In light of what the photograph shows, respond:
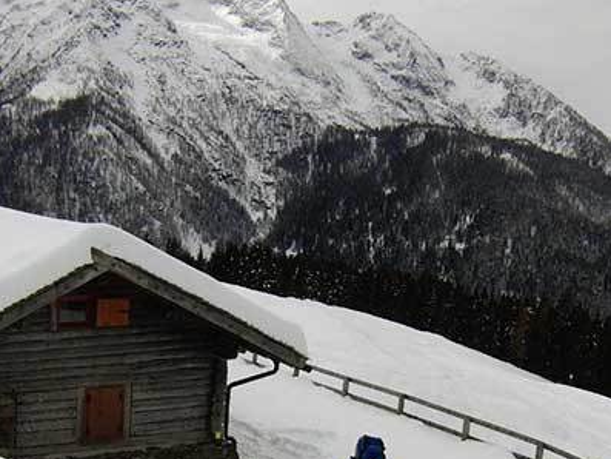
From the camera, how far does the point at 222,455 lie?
50.2ft

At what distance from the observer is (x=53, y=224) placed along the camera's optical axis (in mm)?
14835

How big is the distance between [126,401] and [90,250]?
335cm

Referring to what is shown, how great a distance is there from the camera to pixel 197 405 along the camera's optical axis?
1513cm

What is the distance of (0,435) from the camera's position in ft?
42.7

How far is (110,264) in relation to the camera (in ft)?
42.4

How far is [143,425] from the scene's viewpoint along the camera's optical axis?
47.4 feet

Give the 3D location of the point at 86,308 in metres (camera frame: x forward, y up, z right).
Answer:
(13.82, -1.48, -4.09)

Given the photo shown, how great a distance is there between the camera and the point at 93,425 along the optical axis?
45.9 feet

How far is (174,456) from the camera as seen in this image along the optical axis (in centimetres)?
1472

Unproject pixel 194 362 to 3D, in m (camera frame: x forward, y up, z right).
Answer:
(15.06, -2.67, -2.24)

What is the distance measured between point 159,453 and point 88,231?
4755 millimetres

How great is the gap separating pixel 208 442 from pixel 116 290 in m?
3.75

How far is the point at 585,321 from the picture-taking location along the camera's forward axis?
268 feet

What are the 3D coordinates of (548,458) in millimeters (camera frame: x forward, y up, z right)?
(24950, -7271, 7618)

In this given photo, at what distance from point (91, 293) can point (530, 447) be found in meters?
18.2

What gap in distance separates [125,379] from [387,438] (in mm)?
8990
